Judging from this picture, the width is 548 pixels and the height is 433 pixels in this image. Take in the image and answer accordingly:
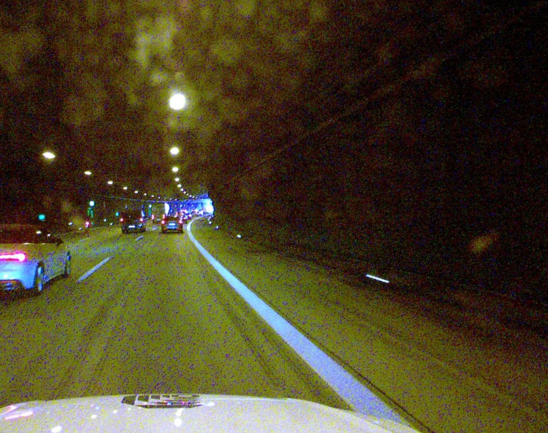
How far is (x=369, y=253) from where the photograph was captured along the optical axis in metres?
13.5

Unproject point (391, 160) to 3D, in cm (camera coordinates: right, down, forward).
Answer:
(252, -127, 1196)

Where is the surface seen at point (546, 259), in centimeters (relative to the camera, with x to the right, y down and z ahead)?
(358, 58, 775)

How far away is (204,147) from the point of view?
1034 inches

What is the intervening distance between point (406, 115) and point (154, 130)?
11.7 m

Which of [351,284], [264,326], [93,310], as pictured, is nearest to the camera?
[264,326]

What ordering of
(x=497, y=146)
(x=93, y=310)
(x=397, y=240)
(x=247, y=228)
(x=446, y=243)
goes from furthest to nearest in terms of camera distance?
(x=247, y=228) > (x=397, y=240) > (x=446, y=243) > (x=497, y=146) > (x=93, y=310)

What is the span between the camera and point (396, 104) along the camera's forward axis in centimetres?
1159

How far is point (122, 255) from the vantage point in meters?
17.4

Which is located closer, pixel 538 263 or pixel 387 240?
pixel 538 263

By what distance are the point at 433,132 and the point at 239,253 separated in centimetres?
1003

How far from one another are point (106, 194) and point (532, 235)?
212 feet

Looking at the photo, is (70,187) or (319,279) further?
(70,187)

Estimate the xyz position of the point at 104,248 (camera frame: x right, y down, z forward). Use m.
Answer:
(-7.90, 1.48, 21.09)

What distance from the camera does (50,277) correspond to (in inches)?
371

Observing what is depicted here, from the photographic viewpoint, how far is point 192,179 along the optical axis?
52.0 metres

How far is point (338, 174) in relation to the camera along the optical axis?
1510cm

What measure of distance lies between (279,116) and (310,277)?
913cm

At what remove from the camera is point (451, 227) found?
9.87m

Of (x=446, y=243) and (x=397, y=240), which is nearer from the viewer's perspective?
(x=446, y=243)

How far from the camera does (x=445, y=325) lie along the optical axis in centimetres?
706

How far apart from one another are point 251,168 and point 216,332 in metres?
22.0

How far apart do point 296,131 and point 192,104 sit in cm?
434
